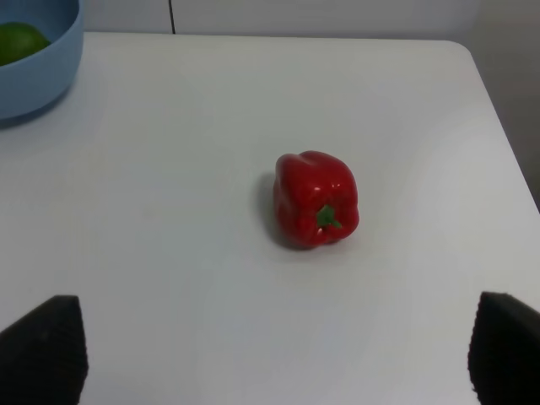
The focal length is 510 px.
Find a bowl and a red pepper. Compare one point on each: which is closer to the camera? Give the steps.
Bowl: pixel (35, 80), depth: about 48.5 cm
Red pepper: pixel (315, 197), depth: about 41.9 cm
Compare the depths: 41.9 < 48.5
Closer: red pepper
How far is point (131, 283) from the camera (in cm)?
42.7
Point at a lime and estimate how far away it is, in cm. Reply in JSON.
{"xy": [21, 40], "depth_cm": 51.8}
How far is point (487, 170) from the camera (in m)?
0.516
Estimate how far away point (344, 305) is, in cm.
41.8
